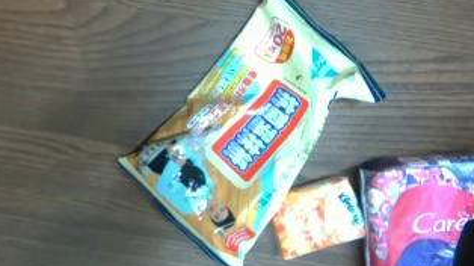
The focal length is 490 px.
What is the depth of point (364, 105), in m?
0.453
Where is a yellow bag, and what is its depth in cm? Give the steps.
Pixel: (218, 163)
Endpoints: (173, 222), (333, 38)
Apparent size = √((333 - 173)² + (222 - 38)²) = 244 px
Real size ≈ 20.4 cm
Distance from the camera = focal length · real size / apparent size = 490 · 20.4 / 244 = 41.0 cm
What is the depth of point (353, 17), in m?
0.460
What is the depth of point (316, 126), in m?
0.399
